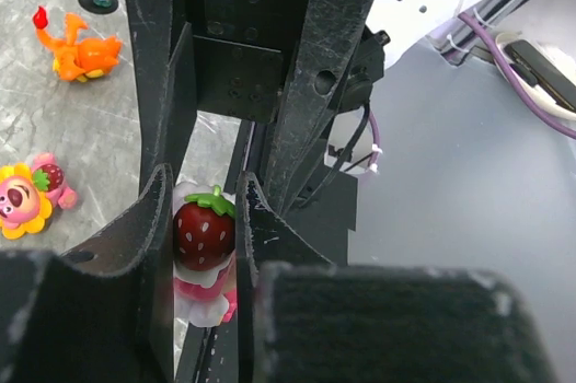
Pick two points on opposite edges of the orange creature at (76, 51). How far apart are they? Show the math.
Actual span ≈ 7.7 cm
Edges: (36, 28), (110, 71)
Span in pixels = √((110 − 36)² + (71 − 28)²) = 86 px
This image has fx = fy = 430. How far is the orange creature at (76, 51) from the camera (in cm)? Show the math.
Distance = focal length × actual span / span in pixels = 430 × 7.7 / 86 = 38.5 cm
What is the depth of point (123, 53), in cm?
47.6
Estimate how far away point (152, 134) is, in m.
0.161
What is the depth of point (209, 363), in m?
0.326
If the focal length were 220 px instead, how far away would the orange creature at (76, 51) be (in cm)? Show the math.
Distance = focal length × actual span / span in pixels = 220 × 7.7 / 86 = 19.7 cm
